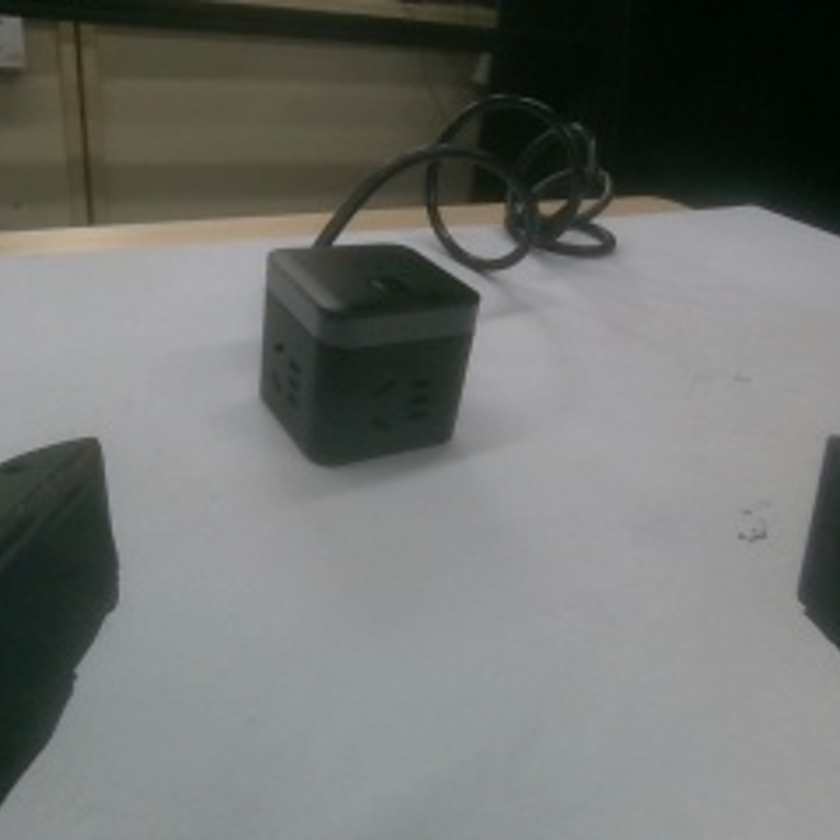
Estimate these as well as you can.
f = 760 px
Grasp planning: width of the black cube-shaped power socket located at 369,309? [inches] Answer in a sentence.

Width-wise, the black cube-shaped power socket located at 369,309 comes in at 2.9 in.

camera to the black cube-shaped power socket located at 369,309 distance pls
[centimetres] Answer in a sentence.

From the viewpoint of this photo, the black cube-shaped power socket located at 369,309 is 23.5 cm away.

